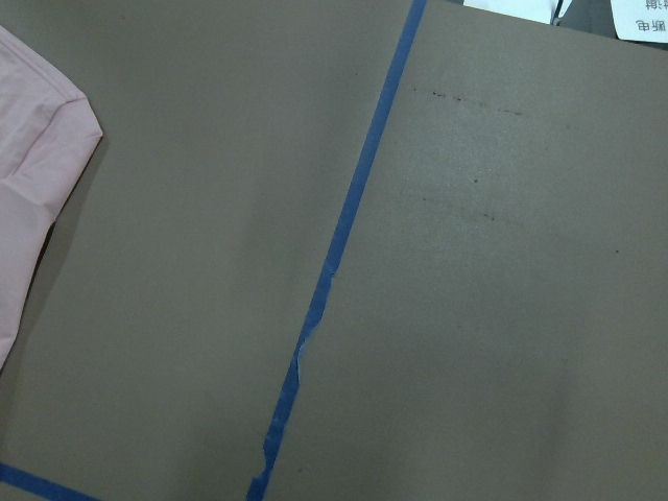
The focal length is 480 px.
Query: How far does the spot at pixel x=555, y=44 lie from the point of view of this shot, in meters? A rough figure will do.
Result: 0.36 meters, roughly.
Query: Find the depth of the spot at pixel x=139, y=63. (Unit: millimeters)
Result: Estimated at 367 millimeters.
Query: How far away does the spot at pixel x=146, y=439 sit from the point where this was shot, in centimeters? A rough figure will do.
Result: Looks like 30 centimeters.
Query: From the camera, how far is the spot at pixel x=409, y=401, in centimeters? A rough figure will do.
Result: It's 30 centimeters away.
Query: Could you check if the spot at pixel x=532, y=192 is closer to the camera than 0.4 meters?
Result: yes
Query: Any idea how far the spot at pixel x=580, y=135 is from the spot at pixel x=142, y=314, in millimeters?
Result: They're about 325 millimeters apart.
